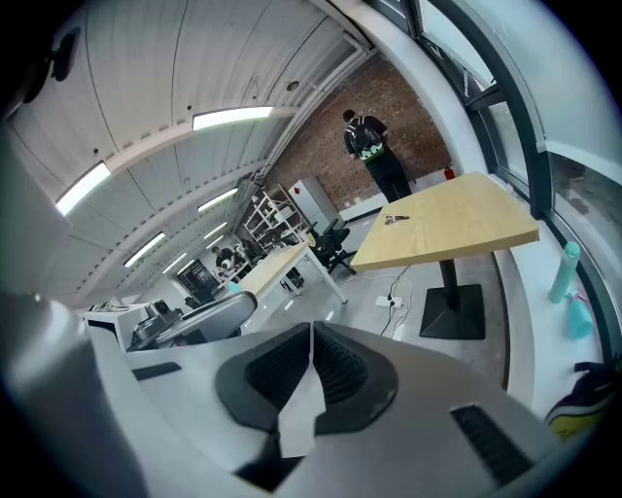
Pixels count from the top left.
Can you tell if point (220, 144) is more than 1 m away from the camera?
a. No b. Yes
b. Yes
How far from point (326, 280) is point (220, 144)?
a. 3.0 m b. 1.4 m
a. 3.0 m
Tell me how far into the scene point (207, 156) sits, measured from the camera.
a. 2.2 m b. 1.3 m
a. 2.2 m
